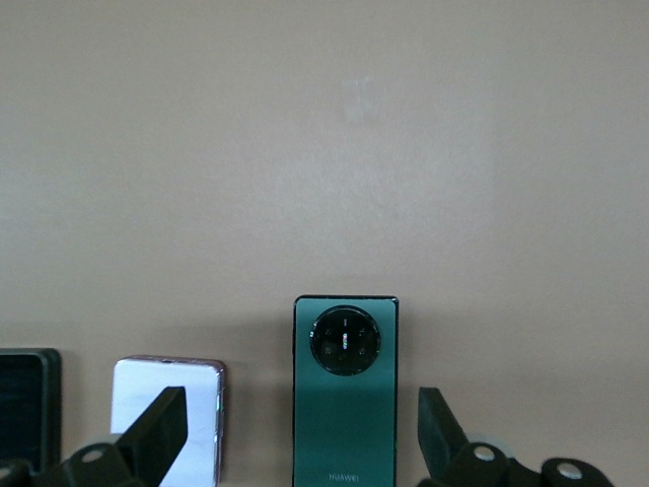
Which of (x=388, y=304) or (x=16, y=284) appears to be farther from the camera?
(x=16, y=284)

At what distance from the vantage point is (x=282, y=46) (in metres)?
0.275

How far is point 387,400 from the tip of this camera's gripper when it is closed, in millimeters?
109

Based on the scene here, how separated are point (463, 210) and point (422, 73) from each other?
0.325ft

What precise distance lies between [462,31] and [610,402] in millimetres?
273

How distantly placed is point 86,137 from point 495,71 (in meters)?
0.292

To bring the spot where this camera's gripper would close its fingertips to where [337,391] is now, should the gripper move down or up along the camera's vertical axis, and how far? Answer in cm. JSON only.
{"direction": "down", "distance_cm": 3.1}

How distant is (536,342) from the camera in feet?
0.877

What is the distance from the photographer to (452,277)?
27.0 cm

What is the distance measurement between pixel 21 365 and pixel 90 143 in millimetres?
161

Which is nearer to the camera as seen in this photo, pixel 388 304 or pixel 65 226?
pixel 388 304

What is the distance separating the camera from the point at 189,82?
0.277 m

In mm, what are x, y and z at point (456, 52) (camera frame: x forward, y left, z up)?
(270, -89, 135)

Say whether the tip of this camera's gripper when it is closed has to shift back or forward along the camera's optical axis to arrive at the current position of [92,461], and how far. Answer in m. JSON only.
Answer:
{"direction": "back", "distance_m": 0.063}

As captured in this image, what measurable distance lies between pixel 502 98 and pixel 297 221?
0.540 feet

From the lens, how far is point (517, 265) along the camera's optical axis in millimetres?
268

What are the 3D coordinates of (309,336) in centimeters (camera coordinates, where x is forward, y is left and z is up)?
(25.4, 1.2, -5.7)

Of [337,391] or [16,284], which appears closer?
[337,391]

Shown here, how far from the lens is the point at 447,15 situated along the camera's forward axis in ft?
0.886

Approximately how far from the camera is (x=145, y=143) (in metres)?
0.279

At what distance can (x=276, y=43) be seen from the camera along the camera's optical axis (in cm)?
27.5

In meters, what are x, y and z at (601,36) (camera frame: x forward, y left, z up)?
(0.266, -0.187, 0.145)

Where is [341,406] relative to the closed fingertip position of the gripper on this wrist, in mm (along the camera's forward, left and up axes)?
(91, -19, -41)

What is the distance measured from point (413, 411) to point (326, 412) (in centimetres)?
6.2

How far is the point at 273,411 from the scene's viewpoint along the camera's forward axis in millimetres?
275
